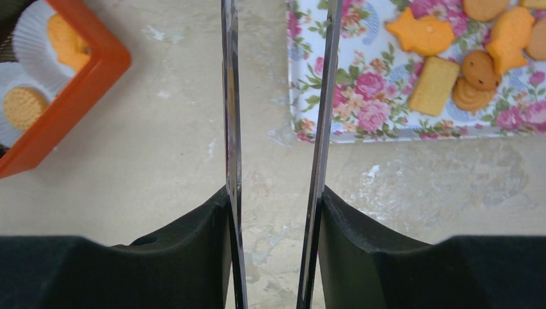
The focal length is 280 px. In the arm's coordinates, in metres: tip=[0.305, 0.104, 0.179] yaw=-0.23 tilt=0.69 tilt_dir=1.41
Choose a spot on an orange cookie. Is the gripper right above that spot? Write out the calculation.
Orange cookie: pixel (510, 33)
Where the gripper would land: (285, 142)
Offset right in the image ≈ 0.211 m
Offset up in the image ≈ 0.108 m
Image right, in the arm's axes = (cos(yaw), sin(yaw)) = (cos(-0.23), sin(-0.23)) = (0.974, -0.228)
Image up, in the arm's axes = (-sin(yaw), cos(yaw)) = (0.228, 0.974)
Move = offset right × image right + offset up × image up = 0.211 × (0.974, -0.228) + 0.108 × (0.228, 0.974) = (0.230, 0.057) m
Goal = tip + move = (0.305, 0.104) + (0.230, 0.057) = (0.535, 0.161) m
Length of the move = √(0.230² + 0.057²) = 0.237 m
Lined up (within 0.02 m)? 0.237 ≥ 0.02, so no
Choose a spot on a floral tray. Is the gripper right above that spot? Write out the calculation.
Floral tray: pixel (378, 70)
Where the gripper would land: (285, 142)
Offset right in the image ≈ 0.096 m
Offset up in the image ≈ 0.077 m
Image right, in the arm's axes = (cos(yaw), sin(yaw)) = (cos(-0.23), sin(-0.23)) = (0.974, -0.228)
Image up, in the arm's axes = (-sin(yaw), cos(yaw)) = (0.228, 0.974)
Move = offset right × image right + offset up × image up = 0.096 × (0.974, -0.228) + 0.077 × (0.228, 0.974) = (0.111, 0.053) m
Goal = tip + move = (0.305, 0.104) + (0.111, 0.053) = (0.416, 0.157) m
Length of the move = √(0.111² + 0.053²) = 0.123 m
Lined up (within 0.02 m)? 0.123 ≥ 0.02, so no
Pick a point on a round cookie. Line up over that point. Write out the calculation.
Round cookie: pixel (25, 102)
Where the gripper would land: (285, 142)
Offset right in the image ≈ -0.279 m
Offset up in the image ≈ 0.044 m
Image right, in the arm's axes = (cos(yaw), sin(yaw)) = (cos(-0.23), sin(-0.23)) = (0.974, -0.228)
Image up, in the arm's axes = (-sin(yaw), cos(yaw)) = (0.228, 0.974)
Move = offset right × image right + offset up × image up = -0.279 × (0.974, -0.228) + 0.044 × (0.228, 0.974) = (-0.262, 0.106) m
Goal = tip + move = (0.305, 0.104) + (-0.262, 0.106) = (0.043, 0.210) m
Length of the move = √((-0.262)² + 0.106²) = 0.283 m
Lined up already (within 0.02 m)? 0.283 ≥ 0.02, so no
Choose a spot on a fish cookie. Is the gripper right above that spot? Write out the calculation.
Fish cookie: pixel (425, 35)
Where the gripper would land: (285, 142)
Offset right in the image ≈ 0.133 m
Offset up in the image ≈ 0.106 m
Image right, in the arm's axes = (cos(yaw), sin(yaw)) = (cos(-0.23), sin(-0.23)) = (0.974, -0.228)
Image up, in the arm's axes = (-sin(yaw), cos(yaw)) = (0.228, 0.974)
Move = offset right × image right + offset up × image up = 0.133 × (0.974, -0.228) + 0.106 × (0.228, 0.974) = (0.154, 0.073) m
Goal = tip + move = (0.305, 0.104) + (0.154, 0.073) = (0.459, 0.177) m
Length of the move = √(0.154² + 0.073²) = 0.170 m
Lined up (within 0.02 m)? 0.170 ≥ 0.02, so no
